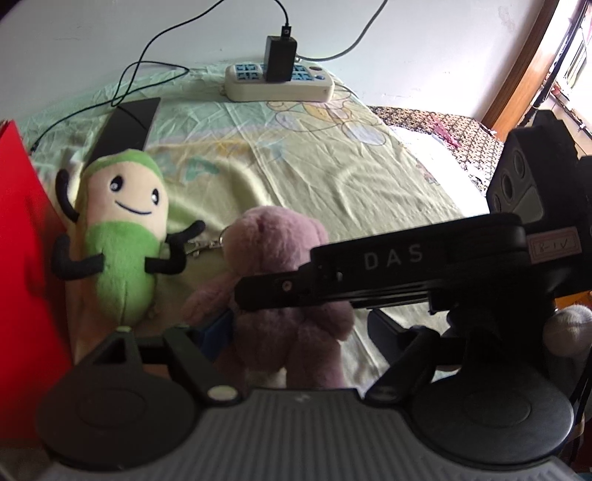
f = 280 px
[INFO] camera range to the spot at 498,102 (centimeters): 86.9
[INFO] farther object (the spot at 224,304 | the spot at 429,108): spot at 429,108
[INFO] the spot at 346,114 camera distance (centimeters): 38.7
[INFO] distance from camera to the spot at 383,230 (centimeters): 26.4
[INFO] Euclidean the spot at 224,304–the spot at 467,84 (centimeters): 108.7
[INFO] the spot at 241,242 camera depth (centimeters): 13.9
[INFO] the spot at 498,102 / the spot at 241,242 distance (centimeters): 130.8
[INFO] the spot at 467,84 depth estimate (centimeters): 75.5
